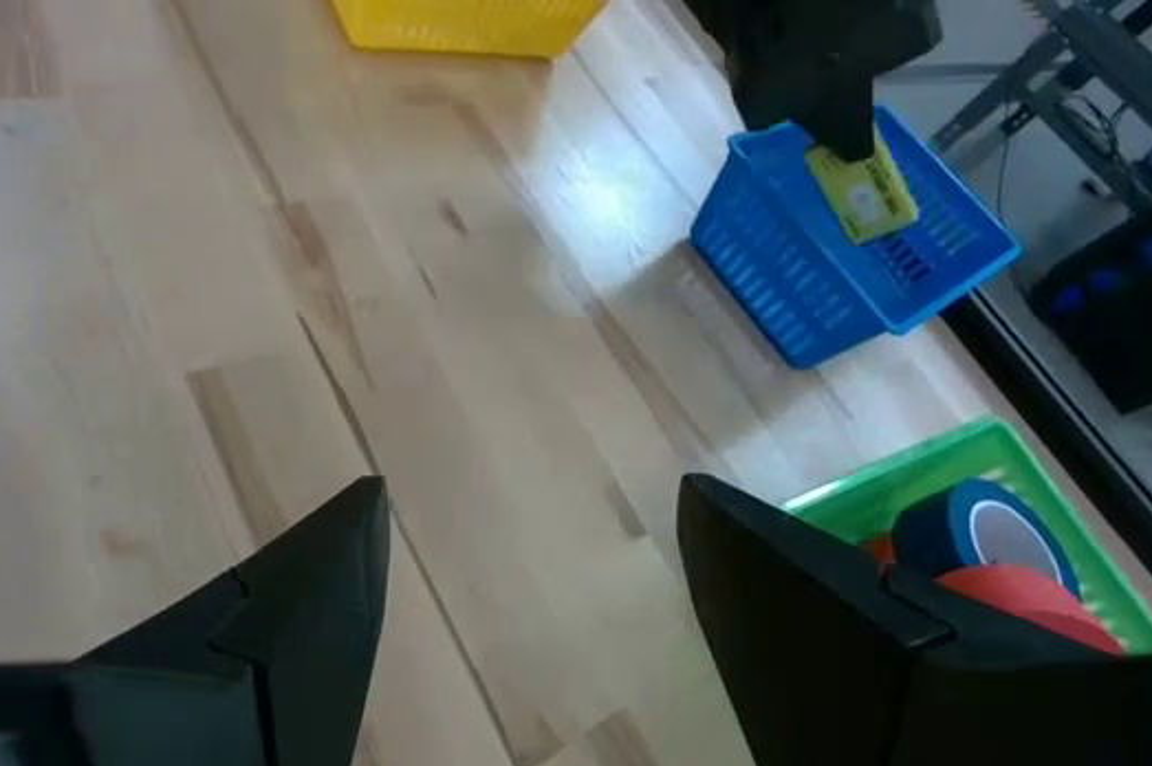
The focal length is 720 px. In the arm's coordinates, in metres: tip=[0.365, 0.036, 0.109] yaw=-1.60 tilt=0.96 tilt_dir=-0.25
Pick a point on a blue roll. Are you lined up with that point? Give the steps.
Blue roll: pixel (968, 527)
Spot straight below the gripper: (390, 671)
Offset right in the image: about 0.197 m
Offset up in the image: about 0.053 m
Image right, in the arm's axes = (cos(yaw), sin(yaw)) = (cos(-1.60), sin(-1.60)) = (-0.029, -1.000)
Image up, in the arm's axes = (-sin(yaw), cos(yaw)) = (1.000, -0.029)
Move = offset right * image right + offset up * image up = 0.197 * (-0.029, -1.000) + 0.053 * (1.000, -0.029) = (0.047, -0.199) m
Target = tip + move = (0.365, 0.036) + (0.047, -0.199) = (0.412, -0.163) m
Distance to move = sqrt(0.047^2 + (-0.199)^2) = 0.204 m
Lined up (within 0.02 m)? 0.204 >= 0.02, so no
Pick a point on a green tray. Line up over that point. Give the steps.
Green tray: pixel (987, 454)
Spot straight below the gripper: (390, 671)
Offset right in the image: about 0.228 m
Offset up in the image: about 0.090 m
Image right, in the arm's axes = (cos(yaw), sin(yaw)) = (cos(-1.60), sin(-1.60)) = (-0.029, -1.000)
Image up, in the arm's axes = (-sin(yaw), cos(yaw)) = (1.000, -0.029)
Move = offset right * image right + offset up * image up = 0.228 * (-0.029, -1.000) + 0.090 * (1.000, -0.029) = (0.083, -0.231) m
Target = tip + move = (0.365, 0.036) + (0.083, -0.231) = (0.448, -0.195) m
Distance to move = sqrt(0.083^2 + (-0.231)^2) = 0.245 m
Lined up before moving (within 0.02 m)? 0.245 >= 0.02, so no
